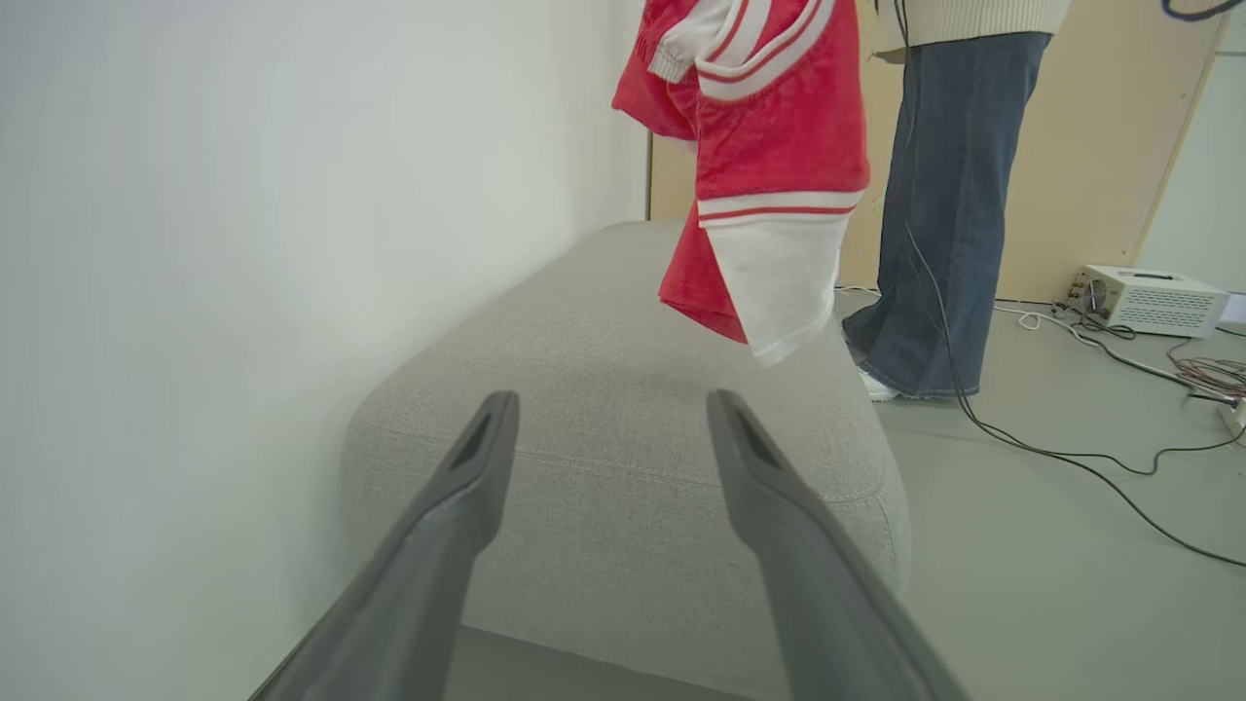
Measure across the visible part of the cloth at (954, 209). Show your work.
Actual size ≈ 19.8 cm
Endpoints: (886, 196), (1004, 220)
Size in pixels = √((1004 - 886)² + (220 - 196)²) = 120 px
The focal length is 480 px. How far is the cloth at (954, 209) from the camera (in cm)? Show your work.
Distance from the camera = focal length · actual size / size in pixels = 480 · 19.8 / 120 = 79.2 cm
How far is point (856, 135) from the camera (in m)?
0.249
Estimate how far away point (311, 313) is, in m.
0.472
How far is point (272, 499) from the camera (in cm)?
45.8
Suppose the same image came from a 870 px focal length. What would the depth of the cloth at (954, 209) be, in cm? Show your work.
Distance from the camera = focal length · actual size / size in pixels = 870 · 19.8 / 120 = 143.6 cm
